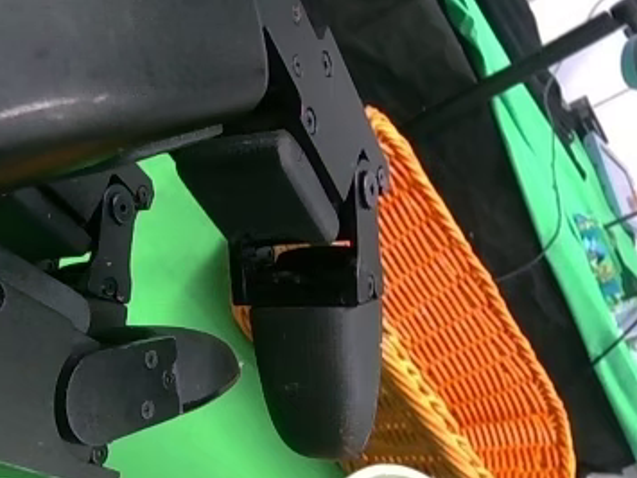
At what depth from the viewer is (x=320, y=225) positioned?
4.87 inches

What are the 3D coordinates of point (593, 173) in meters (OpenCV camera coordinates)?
(0.508, -0.119, 1.342)

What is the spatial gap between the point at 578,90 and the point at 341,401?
175.7 centimetres

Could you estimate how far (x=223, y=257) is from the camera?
384mm

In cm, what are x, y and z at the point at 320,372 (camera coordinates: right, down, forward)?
(0.0, 2.5, 13.1)

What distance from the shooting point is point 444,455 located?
0.334m

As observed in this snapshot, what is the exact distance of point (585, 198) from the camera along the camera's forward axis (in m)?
1.057

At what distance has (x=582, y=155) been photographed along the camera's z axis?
135.3cm

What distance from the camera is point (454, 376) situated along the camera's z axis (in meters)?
0.498

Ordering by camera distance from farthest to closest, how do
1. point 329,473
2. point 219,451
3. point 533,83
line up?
point 533,83
point 329,473
point 219,451

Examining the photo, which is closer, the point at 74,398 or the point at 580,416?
the point at 74,398

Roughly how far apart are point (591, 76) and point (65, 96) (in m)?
1.814

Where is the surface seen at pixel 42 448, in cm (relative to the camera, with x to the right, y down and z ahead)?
(-3.7, 2.8, 9.1)

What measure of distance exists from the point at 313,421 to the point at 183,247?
0.239 m

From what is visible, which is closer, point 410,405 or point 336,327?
point 336,327

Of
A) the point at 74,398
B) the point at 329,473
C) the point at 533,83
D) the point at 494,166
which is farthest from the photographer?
the point at 533,83

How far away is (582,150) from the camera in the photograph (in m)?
1.364

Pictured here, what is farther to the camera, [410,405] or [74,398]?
[410,405]

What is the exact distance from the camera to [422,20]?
798 mm

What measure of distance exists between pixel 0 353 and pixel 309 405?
63mm

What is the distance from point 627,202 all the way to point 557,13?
53.4 cm

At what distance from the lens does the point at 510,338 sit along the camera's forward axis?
0.500m

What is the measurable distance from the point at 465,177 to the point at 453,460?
1.901 ft
